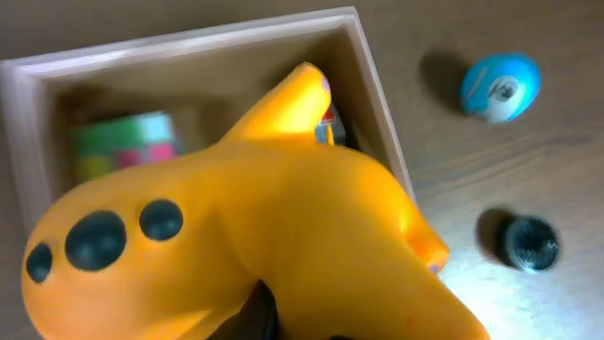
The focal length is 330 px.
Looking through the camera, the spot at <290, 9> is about 30.8 centimeters away.
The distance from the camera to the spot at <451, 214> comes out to 30.2 centimeters.
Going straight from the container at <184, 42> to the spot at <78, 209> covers 11.9 centimeters.
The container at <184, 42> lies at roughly 18.3 centimeters from the camera.
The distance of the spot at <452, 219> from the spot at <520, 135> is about 11.9 centimeters.
